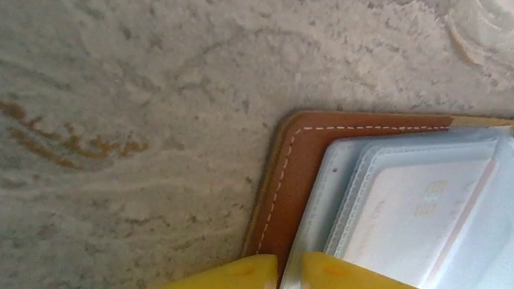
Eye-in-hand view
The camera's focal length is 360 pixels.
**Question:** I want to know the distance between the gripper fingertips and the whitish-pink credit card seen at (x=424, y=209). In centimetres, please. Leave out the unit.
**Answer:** 4.8

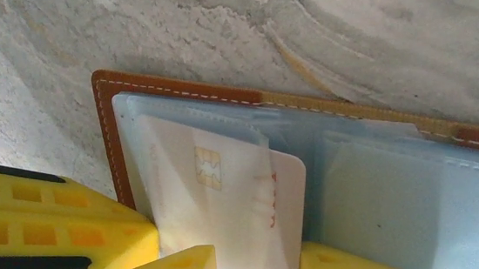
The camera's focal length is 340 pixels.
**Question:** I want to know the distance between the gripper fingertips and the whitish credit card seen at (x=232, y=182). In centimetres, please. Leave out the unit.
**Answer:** 2.4

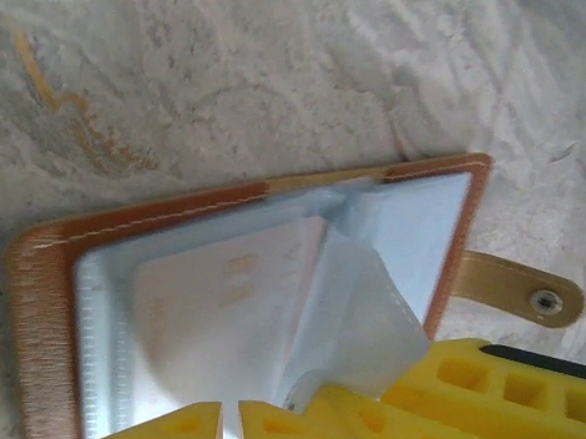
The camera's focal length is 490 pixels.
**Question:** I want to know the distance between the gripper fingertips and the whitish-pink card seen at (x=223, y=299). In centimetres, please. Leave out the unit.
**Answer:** 3.2

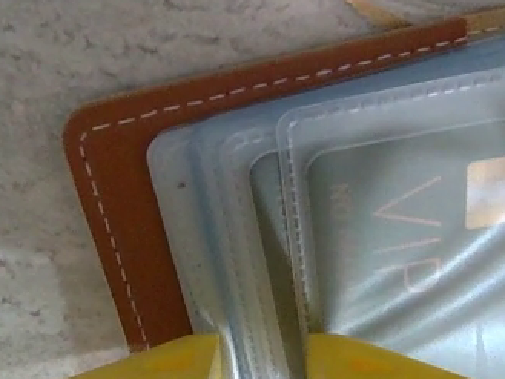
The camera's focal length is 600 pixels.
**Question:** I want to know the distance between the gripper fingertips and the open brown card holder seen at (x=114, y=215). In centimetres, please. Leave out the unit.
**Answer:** 3.4

